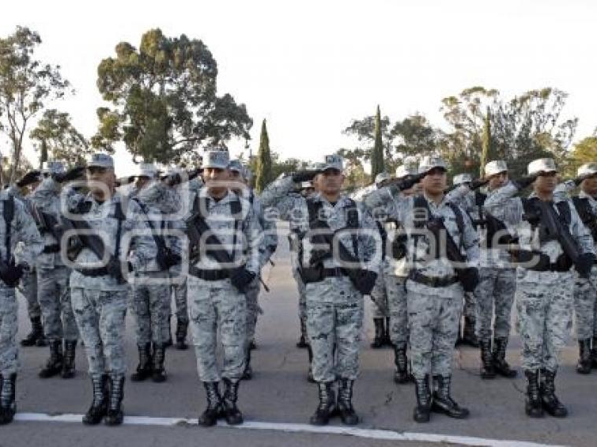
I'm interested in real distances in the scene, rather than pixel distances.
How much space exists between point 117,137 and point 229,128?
7092 mm

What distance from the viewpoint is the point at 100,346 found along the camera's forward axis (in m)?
4.32

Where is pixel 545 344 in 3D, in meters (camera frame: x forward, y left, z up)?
(4.48, -1.98, -0.97)

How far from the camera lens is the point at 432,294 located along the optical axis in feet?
14.3

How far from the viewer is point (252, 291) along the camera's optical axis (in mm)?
5794

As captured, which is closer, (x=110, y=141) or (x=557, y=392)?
(x=557, y=392)

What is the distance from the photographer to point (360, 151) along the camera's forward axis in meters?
53.6

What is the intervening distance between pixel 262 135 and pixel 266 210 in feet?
111

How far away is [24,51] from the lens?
99.2ft

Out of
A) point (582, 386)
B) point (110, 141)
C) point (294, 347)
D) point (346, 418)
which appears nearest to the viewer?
point (346, 418)

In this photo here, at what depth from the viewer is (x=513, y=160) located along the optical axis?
42100 mm

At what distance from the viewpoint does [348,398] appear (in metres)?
4.33

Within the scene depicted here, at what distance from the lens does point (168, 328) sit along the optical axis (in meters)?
5.62

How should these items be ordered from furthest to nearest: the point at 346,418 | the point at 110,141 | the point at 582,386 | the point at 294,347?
1. the point at 110,141
2. the point at 294,347
3. the point at 582,386
4. the point at 346,418

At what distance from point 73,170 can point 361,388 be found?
3.39 metres

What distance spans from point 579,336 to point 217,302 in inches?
148

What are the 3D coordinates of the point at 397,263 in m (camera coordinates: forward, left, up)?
(5.48, -0.97, -0.39)

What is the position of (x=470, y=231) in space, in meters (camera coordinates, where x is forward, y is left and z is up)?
(4.48, -1.37, -0.07)

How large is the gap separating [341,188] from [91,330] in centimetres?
230

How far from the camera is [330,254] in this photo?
14.0ft

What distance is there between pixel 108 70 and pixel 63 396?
105 feet

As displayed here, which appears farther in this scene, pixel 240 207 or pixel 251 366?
pixel 251 366

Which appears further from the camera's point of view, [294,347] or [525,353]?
[294,347]
